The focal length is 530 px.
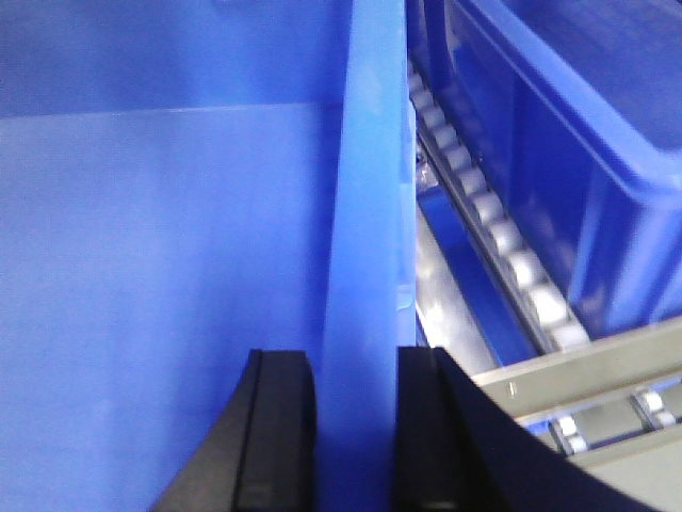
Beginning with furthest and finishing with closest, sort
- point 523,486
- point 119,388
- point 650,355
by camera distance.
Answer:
point 650,355 > point 119,388 > point 523,486

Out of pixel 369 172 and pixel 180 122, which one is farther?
pixel 180 122

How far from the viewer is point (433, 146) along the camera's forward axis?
560 millimetres

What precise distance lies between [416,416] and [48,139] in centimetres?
35.6

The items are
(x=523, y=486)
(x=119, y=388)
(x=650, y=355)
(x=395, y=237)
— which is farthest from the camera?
(x=650, y=355)

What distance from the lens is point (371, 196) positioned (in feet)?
0.448

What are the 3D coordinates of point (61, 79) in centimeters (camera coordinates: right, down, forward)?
(-18.0, -10.2, 34.2)

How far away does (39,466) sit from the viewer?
0.254m

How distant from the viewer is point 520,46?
31.9 centimetres

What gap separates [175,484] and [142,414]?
209 mm

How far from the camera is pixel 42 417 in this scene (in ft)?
0.877

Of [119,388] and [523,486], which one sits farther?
[119,388]

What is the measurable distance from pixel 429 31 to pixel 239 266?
1.167 feet

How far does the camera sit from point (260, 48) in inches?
12.31

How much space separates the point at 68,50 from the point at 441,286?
1.072ft

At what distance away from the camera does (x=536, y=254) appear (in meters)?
0.426

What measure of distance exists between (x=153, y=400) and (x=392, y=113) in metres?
0.193

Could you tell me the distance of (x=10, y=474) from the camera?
24.6 centimetres

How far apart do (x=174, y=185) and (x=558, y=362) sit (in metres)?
0.285

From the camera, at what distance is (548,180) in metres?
0.369

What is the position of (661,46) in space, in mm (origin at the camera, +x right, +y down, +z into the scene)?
(336, -200, 554)

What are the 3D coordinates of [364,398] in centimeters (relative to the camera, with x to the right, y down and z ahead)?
(0.4, 2.9, 9.4)
